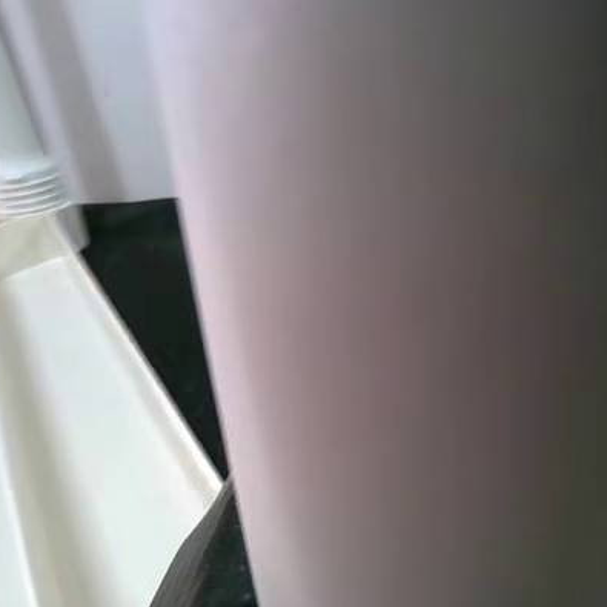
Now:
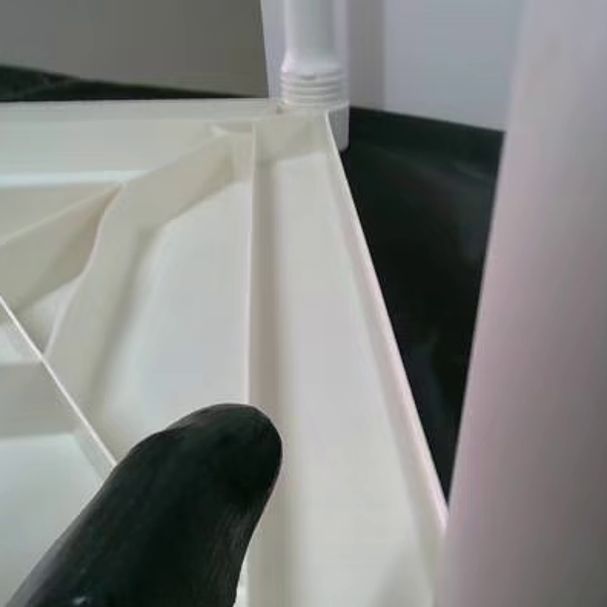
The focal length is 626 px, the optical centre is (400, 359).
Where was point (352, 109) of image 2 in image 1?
[86, 206]
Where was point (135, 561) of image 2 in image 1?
out of view
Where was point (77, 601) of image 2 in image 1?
out of view
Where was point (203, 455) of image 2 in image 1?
on the gripper
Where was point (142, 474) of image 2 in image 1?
on the gripper
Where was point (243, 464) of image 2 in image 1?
on the gripper
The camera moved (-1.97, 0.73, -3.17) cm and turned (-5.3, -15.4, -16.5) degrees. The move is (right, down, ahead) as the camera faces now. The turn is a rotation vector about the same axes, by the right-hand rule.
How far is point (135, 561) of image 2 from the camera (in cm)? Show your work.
Match in image 1: out of view, so can't triangulate
Estimated depth ≈ 6.3 cm
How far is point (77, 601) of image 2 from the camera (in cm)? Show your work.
Match in image 1: out of view, so can't triangulate
Estimated depth ≈ 5.8 cm
